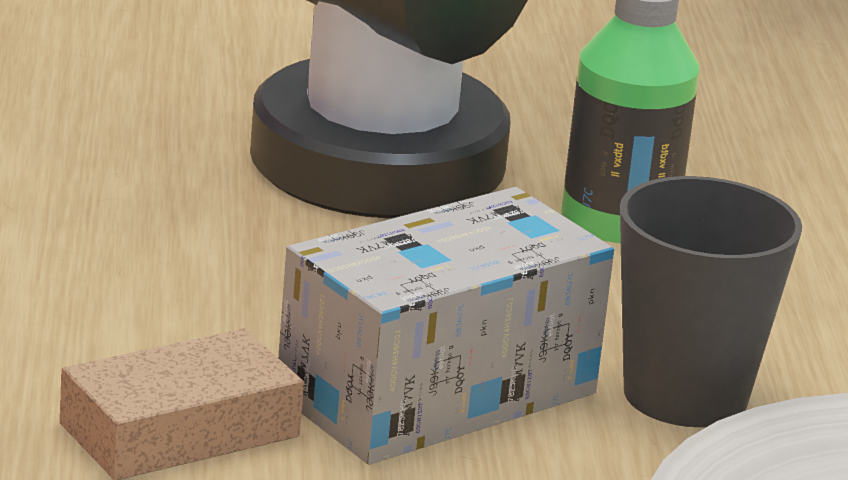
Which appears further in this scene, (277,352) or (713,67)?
(713,67)

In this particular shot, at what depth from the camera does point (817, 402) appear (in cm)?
132.5

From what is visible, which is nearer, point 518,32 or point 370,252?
point 370,252

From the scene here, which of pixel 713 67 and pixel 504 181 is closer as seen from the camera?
pixel 504 181

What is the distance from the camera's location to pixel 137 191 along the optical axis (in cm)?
150.7

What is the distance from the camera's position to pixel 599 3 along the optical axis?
1778 millimetres

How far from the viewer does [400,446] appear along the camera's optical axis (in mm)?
1300

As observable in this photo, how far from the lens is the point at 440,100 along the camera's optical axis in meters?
1.51

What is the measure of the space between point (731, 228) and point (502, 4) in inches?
7.67

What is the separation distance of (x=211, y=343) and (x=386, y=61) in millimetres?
230

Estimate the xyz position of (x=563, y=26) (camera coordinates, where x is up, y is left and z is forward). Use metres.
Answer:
(0.121, -0.079, 1.742)

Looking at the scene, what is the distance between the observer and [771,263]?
4.286ft

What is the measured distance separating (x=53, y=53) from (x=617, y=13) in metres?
0.34

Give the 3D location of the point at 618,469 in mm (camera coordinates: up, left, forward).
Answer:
(-98, -83, 1308)

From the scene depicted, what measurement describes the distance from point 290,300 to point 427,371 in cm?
6.9

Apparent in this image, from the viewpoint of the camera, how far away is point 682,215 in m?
1.37

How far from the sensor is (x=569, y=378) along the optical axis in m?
1.35
